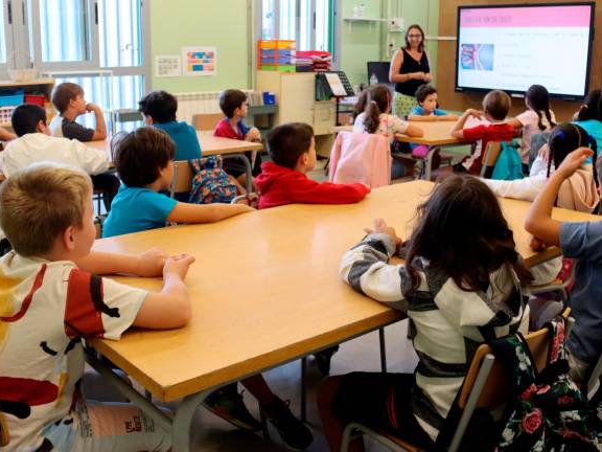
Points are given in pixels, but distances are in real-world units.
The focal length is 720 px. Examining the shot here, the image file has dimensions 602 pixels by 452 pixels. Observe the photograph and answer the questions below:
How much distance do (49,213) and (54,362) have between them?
0.31m

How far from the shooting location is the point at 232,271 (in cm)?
190

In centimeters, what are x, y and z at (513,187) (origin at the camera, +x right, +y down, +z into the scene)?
(80, -14, 276)

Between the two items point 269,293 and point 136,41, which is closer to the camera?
point 269,293

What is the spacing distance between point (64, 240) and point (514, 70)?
7432mm

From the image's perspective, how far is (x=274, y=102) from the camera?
24.2ft

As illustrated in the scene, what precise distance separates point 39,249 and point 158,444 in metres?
0.52

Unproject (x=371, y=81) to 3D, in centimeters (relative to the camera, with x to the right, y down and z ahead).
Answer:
(78, -160, 802)

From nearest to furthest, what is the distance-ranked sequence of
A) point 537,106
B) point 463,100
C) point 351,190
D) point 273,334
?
1. point 273,334
2. point 351,190
3. point 537,106
4. point 463,100

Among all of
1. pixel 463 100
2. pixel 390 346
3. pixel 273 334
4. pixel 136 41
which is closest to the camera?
pixel 273 334

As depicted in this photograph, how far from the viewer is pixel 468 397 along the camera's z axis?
1482 millimetres

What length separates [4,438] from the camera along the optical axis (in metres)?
1.41

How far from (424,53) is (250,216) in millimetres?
5206

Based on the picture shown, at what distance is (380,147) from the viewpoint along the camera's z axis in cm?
442

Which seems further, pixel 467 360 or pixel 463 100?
pixel 463 100

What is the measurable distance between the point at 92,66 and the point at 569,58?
484cm

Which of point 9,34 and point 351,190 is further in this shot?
point 9,34

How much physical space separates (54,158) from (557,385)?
2.70m

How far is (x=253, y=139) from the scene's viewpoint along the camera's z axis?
4865mm

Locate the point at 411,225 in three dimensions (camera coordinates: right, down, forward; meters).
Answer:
(0.36, 0.00, 2.37)

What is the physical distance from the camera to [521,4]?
7956 mm

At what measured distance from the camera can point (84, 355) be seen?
5.34ft

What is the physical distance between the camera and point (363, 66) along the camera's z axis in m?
8.54
